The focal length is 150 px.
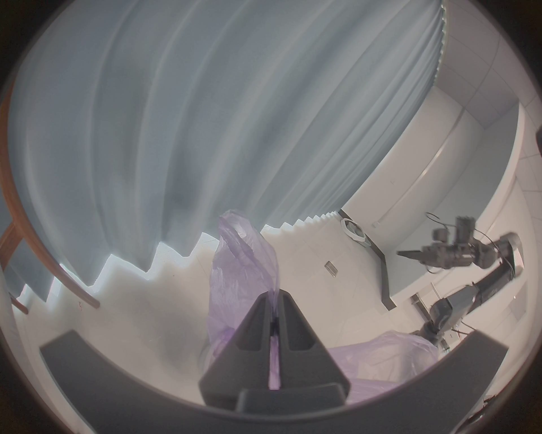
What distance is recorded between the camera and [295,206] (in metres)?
0.91

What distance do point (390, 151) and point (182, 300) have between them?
2505 mm

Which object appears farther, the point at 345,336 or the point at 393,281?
the point at 393,281

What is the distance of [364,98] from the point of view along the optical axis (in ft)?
1.46

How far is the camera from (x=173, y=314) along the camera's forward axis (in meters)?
0.36

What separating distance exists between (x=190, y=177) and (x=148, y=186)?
0.10 m

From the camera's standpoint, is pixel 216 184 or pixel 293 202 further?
pixel 293 202

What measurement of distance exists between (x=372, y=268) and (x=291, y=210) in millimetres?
1320

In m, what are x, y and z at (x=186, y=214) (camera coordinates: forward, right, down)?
(0.375, -0.237, -0.010)

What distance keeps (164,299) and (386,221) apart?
8.050 feet

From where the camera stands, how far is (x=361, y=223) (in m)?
1.97

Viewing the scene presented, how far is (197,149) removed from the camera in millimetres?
273

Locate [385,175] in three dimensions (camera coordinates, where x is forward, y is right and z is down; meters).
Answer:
(1.635, 1.569, -0.579)

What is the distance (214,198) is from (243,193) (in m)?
0.11

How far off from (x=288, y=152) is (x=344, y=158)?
0.56m

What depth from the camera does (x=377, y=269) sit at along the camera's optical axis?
4.889ft

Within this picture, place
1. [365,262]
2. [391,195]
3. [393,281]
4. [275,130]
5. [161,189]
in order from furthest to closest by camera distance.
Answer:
[391,195] > [365,262] > [393,281] > [275,130] > [161,189]

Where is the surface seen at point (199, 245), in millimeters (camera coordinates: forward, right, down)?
(602, -316, 125)

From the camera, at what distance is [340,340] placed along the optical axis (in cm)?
58.1

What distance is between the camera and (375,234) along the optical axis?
1.88m

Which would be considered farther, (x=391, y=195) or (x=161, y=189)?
(x=391, y=195)

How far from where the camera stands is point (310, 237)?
117.6cm

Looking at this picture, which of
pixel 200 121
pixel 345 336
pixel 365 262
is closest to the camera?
pixel 200 121
